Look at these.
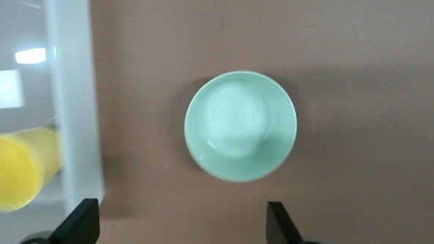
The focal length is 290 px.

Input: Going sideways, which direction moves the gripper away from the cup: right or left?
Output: Right
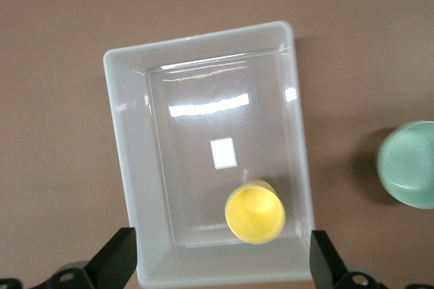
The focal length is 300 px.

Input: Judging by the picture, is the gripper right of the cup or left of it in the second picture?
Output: Left
